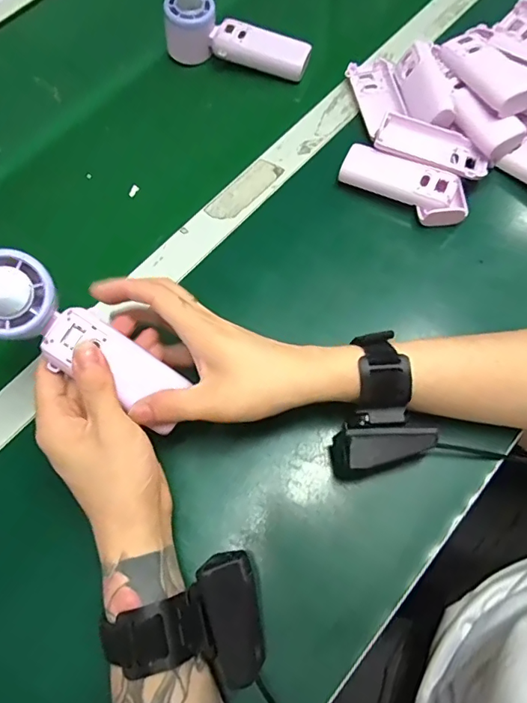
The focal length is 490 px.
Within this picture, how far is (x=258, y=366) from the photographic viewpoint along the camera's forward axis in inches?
13.17

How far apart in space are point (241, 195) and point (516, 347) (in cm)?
28.1

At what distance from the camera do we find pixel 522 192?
47.1 centimetres

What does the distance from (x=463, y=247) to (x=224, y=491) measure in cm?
30.4

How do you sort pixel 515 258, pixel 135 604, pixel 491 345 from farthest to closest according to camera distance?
pixel 515 258
pixel 491 345
pixel 135 604

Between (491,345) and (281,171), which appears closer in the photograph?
(491,345)

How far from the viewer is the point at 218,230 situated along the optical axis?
0.469 metres

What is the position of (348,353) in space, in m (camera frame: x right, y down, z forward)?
(0.060, 0.001, 0.353)

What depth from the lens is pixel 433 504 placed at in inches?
14.96

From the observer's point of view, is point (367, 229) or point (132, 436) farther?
point (367, 229)

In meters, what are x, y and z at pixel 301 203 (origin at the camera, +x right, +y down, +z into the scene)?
(0.037, -0.146, 0.482)

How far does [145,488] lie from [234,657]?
0.113 meters

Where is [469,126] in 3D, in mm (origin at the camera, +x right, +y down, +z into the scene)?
(192, -211, 463)

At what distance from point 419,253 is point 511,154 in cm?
13.3

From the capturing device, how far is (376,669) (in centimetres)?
50.1

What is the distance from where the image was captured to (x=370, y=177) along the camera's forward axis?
1.506 feet

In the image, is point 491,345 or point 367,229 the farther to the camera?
point 367,229

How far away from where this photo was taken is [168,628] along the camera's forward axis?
0.288 m

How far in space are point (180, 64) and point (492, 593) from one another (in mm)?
632

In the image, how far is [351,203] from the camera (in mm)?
478

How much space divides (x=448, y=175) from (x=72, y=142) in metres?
0.418

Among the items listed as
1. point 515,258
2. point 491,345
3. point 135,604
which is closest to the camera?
point 135,604

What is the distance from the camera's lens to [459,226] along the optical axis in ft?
1.494
